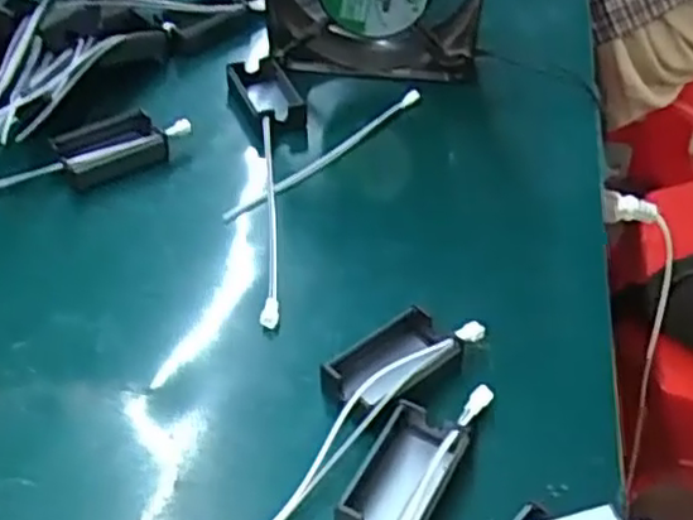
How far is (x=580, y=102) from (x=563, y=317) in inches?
7.07

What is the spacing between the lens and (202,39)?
0.512m

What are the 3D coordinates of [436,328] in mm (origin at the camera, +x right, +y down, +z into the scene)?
(37, 28, 344)

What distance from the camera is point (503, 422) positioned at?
0.319m

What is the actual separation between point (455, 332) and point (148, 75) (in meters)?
0.253

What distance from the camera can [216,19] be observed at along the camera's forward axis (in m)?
0.511

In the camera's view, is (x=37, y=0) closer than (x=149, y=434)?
No

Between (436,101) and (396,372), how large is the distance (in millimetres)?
214

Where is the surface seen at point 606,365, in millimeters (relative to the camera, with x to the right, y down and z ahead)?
(105, 42, 333)

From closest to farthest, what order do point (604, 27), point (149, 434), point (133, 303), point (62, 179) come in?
point (149, 434) → point (133, 303) → point (62, 179) → point (604, 27)

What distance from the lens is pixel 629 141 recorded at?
1.540m

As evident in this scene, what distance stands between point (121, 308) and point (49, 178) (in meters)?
0.089

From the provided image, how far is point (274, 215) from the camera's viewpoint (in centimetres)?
40.5

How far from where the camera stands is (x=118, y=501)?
295 mm

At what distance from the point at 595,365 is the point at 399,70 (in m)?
0.232

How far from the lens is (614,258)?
72.6 cm

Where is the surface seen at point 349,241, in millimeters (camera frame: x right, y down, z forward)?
(1, -9, 399)

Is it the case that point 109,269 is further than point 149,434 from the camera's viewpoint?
Yes

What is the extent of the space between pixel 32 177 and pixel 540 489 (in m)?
0.275

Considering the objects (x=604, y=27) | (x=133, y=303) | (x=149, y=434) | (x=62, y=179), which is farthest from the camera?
(x=604, y=27)

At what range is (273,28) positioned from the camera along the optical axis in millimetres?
476

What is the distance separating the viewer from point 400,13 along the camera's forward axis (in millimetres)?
461

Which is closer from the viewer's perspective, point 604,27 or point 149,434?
point 149,434
